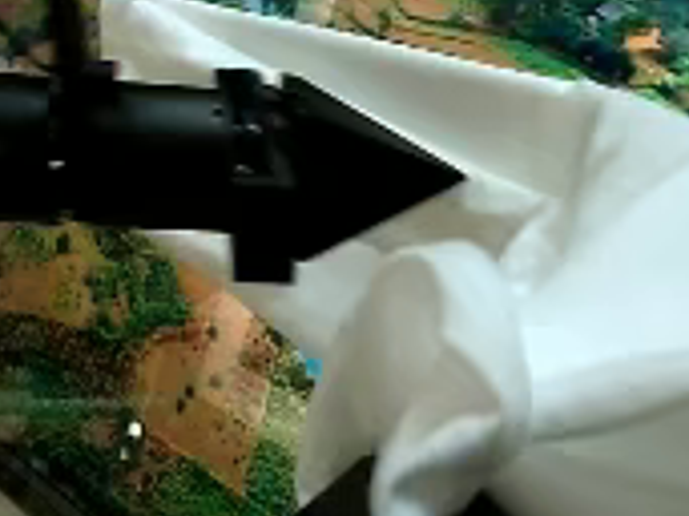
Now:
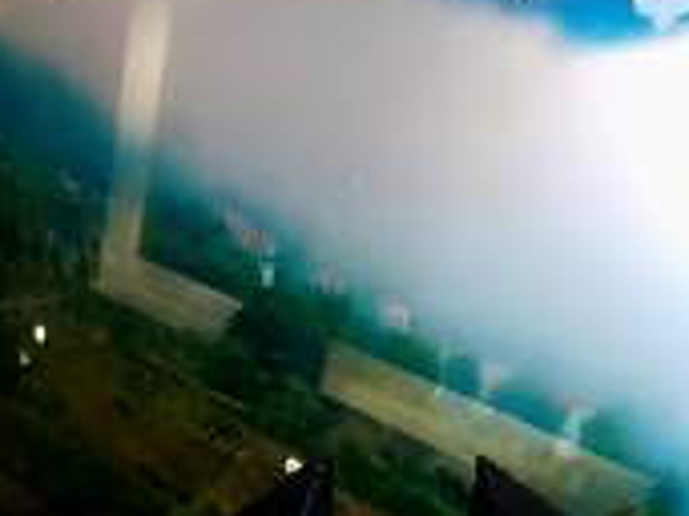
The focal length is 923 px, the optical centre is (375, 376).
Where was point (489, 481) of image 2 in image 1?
on the gripper
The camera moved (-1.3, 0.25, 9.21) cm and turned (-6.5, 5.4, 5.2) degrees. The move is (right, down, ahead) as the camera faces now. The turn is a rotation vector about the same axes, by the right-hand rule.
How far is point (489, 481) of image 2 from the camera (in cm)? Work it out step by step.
Same point in image 1: it moves with the camera, so can't triangulate
Depth ~ 15.2 cm
